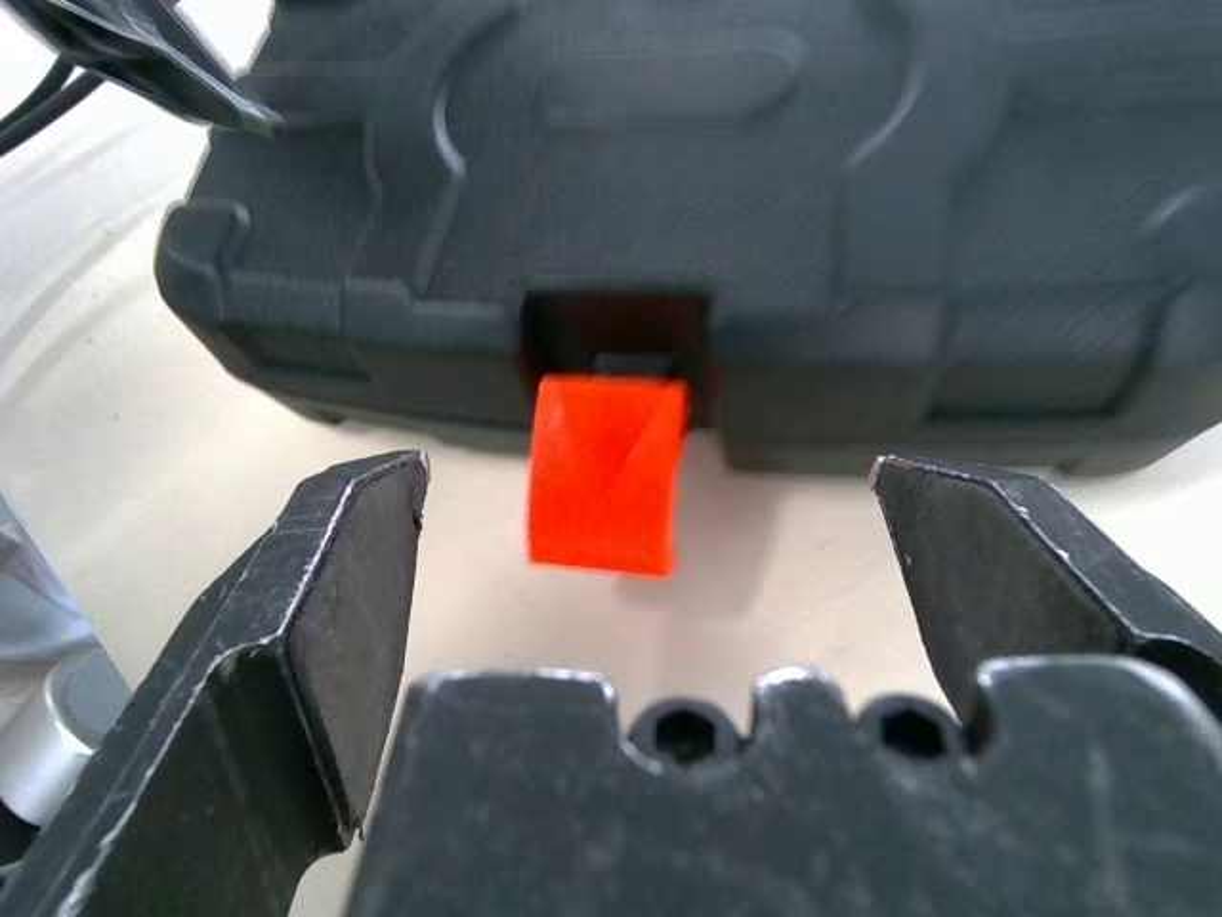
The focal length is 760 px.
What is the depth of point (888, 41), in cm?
13.8
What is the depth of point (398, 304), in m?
0.15
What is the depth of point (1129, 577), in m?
0.06
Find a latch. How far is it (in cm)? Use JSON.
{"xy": [610, 467], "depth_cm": 13.9}
